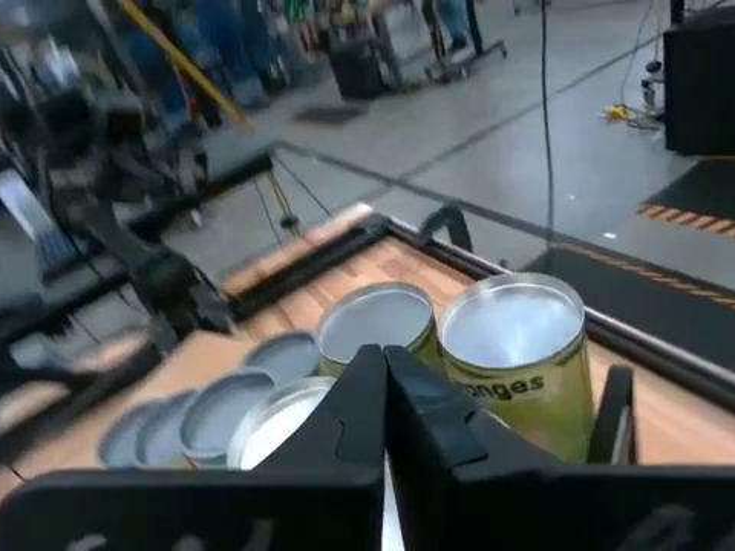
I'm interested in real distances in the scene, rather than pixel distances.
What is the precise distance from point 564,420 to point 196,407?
20.3 centimetres

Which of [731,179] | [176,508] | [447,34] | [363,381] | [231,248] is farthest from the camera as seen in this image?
[447,34]

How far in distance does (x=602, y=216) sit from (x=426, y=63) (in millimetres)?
3650

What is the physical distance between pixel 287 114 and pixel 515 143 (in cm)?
314.1

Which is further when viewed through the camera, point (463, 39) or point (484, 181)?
point (463, 39)

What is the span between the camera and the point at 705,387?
0.450 metres

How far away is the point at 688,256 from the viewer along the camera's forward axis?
193.6cm

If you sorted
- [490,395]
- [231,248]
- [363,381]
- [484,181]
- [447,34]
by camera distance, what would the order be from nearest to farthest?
1. [363,381]
2. [490,395]
3. [484,181]
4. [231,248]
5. [447,34]

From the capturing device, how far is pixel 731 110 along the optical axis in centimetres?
223.6

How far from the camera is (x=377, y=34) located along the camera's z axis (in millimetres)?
5231

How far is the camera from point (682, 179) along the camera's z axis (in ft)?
7.769

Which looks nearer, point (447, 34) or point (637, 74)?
point (637, 74)

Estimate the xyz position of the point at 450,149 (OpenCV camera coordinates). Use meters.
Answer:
(0.597, -0.912, 3.633)

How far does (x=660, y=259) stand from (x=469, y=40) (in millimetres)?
4160

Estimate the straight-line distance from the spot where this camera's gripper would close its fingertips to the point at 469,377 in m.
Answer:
0.133

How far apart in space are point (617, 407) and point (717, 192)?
2.423 meters

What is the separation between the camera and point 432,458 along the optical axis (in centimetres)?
6.9

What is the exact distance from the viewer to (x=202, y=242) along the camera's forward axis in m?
3.644

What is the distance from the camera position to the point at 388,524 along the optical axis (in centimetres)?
17.8

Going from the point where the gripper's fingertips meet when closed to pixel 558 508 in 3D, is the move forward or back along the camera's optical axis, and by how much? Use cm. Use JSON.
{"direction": "back", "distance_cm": 7.1}

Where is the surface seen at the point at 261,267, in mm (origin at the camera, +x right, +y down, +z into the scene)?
(-200, -16, 923)

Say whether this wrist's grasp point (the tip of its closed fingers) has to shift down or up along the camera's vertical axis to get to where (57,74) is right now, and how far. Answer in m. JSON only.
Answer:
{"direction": "up", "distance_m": 0.247}

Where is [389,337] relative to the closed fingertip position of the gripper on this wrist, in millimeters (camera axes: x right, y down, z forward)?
(7, 13, 152)

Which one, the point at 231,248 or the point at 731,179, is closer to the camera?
the point at 731,179

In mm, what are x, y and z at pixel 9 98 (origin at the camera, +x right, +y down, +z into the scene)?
(-394, -195, 522)

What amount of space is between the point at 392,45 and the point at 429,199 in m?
2.919

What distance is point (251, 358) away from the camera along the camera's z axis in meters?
0.354
